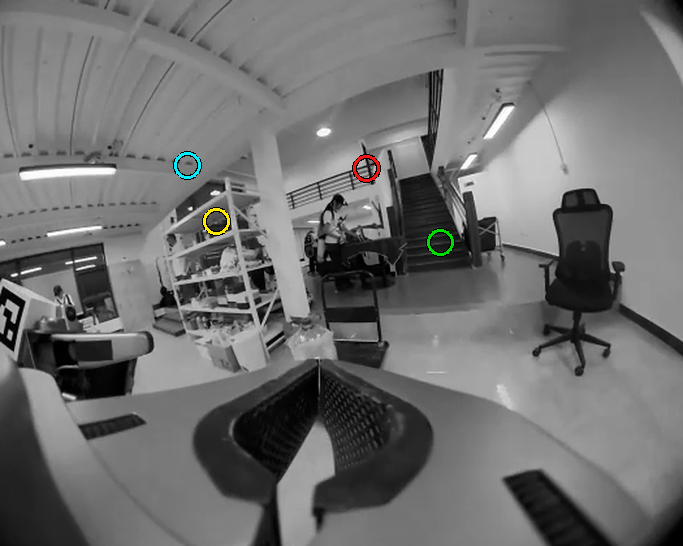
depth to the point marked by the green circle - 13ft
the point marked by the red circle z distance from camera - 24ft
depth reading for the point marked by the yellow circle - 8ft
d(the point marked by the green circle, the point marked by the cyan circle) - 16ft
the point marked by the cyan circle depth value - 8ft
